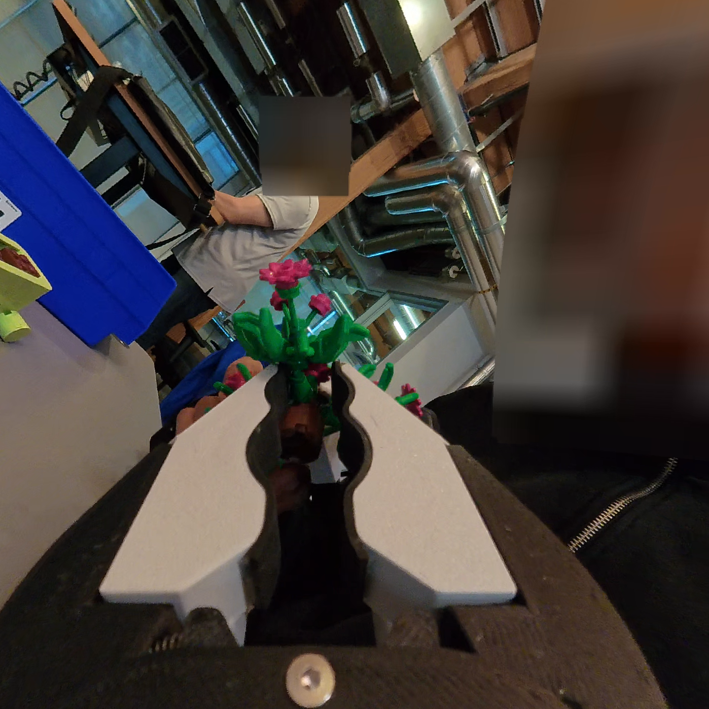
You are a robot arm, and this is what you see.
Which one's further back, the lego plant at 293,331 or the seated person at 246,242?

the seated person

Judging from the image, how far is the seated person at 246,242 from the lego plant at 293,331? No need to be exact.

183 centimeters

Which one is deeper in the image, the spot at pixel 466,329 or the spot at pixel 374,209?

the spot at pixel 374,209

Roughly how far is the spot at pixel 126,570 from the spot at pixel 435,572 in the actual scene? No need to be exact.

5 centimeters

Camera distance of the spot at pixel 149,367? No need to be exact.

53 centimeters

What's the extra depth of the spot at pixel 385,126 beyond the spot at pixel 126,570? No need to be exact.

357 centimeters

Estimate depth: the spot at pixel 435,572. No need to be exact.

6 centimeters

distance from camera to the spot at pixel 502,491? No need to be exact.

8 centimeters

